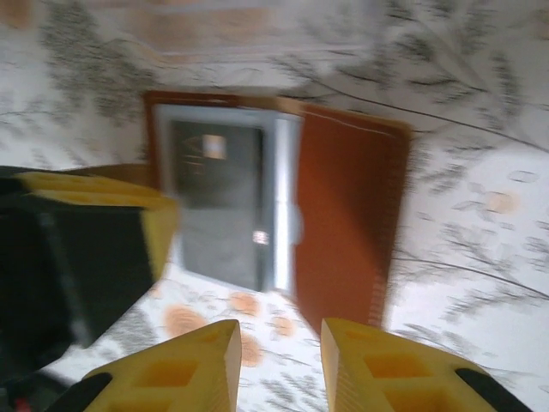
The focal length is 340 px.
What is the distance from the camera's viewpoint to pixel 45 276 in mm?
116

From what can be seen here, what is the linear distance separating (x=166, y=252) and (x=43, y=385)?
1.061 feet

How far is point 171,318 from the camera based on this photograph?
0.239m

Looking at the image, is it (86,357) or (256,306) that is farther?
(86,357)

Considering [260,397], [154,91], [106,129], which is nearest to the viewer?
[154,91]

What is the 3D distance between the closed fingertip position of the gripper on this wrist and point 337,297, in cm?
6.0

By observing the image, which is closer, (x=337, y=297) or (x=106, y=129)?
(x=337, y=297)

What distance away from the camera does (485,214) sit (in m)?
0.141

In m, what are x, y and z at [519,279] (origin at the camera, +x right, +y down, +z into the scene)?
(0.106, 0.032, 0.145)

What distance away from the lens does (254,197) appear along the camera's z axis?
16.4 centimetres

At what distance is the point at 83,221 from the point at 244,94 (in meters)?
0.091

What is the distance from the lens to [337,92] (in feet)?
0.476

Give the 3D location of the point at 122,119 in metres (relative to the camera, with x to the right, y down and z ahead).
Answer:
(-0.090, -0.050, 0.193)

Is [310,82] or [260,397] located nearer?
[310,82]

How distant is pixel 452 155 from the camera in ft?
0.451

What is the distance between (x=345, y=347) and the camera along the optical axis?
0.238 ft

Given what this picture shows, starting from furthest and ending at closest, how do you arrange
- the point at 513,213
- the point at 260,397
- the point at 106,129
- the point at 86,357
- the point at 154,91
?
the point at 86,357 → the point at 260,397 → the point at 106,129 → the point at 154,91 → the point at 513,213

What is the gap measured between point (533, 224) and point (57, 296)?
187 mm

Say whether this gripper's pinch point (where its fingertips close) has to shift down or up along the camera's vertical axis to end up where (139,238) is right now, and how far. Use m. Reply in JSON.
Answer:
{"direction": "up", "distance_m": 0.023}

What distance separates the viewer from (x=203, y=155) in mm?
167

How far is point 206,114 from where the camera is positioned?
0.530 feet

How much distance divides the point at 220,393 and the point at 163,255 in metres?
0.091

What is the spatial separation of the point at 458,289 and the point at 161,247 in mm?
137

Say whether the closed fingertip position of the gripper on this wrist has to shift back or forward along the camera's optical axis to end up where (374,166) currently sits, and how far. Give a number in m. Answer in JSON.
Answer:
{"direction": "forward", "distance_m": 0.033}

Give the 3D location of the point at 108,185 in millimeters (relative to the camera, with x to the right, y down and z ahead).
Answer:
(-80, -9, 158)

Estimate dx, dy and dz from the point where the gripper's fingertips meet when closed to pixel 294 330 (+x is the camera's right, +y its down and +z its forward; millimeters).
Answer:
(9, 40, 108)

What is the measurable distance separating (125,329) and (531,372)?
0.265m
